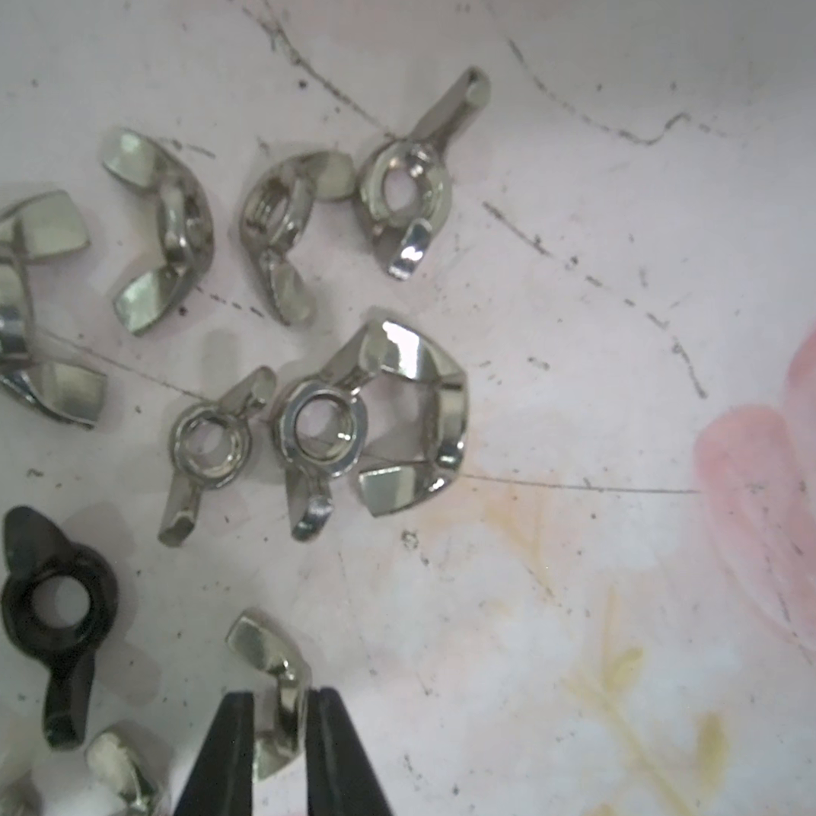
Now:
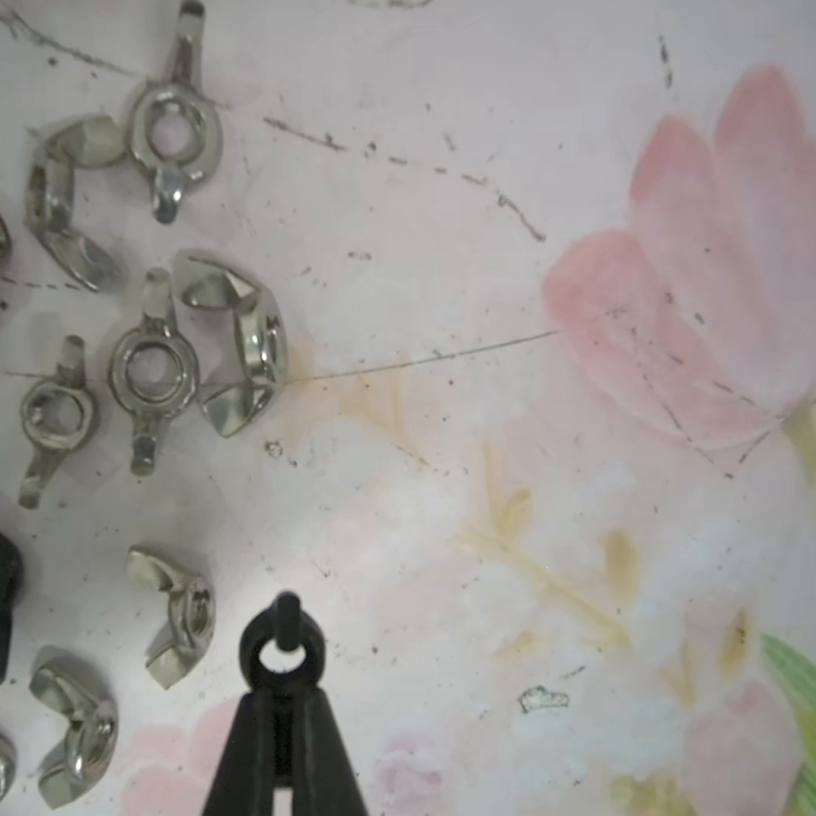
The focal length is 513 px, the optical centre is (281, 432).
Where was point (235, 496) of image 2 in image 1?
[359, 581]
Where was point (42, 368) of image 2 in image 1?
[203, 389]
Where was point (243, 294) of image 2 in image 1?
[443, 373]
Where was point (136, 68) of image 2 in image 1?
[379, 117]
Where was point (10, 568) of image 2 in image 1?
[109, 605]
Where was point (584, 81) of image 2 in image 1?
[768, 259]
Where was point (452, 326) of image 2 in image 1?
[607, 459]
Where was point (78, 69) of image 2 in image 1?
[324, 99]
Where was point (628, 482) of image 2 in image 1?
[732, 664]
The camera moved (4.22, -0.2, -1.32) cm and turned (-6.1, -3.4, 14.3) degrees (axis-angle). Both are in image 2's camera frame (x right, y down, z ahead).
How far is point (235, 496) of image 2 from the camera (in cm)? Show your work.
In image 1: (359, 581)
Lens distortion: small, but non-square pixels can throw off triangulation
Depth ≈ 13.1 cm
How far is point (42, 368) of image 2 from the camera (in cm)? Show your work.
In image 1: (203, 389)
Lens distortion: small
Without the rotation = (203, 389) rotated by (6.1, 3.4, -14.3) degrees = (218, 351)
Disparity in x = 218 − 42 = 176 px
Pixels from centre = 218 − 281 = -63 px
Depth = (focal length × move right − pixels from centre × move ahead) ÷ disparity = (513 × 4.22 − (-63) × (-1.32)) ÷ 176 = (2164.86 − 83.16) ÷ 176 = 2081.7 ÷ 176 = 11.8 cm
